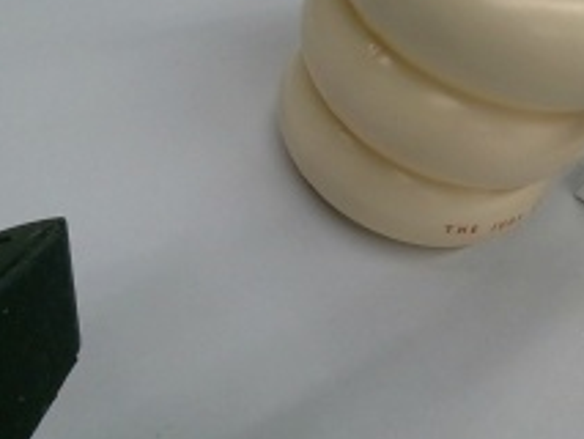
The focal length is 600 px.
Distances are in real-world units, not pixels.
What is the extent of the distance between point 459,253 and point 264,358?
84 millimetres

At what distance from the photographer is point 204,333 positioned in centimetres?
17.2

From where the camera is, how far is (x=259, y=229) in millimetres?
198

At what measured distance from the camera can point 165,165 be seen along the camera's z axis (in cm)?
20.4

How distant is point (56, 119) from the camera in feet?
0.67

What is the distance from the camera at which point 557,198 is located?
0.793ft

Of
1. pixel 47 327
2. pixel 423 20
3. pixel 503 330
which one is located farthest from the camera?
pixel 503 330

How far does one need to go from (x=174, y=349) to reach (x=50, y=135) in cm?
8.7

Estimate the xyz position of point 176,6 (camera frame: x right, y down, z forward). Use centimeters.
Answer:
(-4.9, -9.0, 25.5)

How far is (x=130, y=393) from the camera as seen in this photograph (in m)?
0.16

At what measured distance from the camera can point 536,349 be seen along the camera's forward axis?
0.20 meters

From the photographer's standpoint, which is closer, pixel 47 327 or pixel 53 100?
pixel 47 327

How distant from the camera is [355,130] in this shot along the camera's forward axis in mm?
178

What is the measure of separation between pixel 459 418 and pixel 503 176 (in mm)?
73

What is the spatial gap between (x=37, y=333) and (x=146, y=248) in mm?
102

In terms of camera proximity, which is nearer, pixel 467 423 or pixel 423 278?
pixel 467 423

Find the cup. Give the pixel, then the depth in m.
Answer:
(486, 64), 0.142 m

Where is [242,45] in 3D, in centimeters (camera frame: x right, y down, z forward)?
(-2.0, -7.2, 25.0)
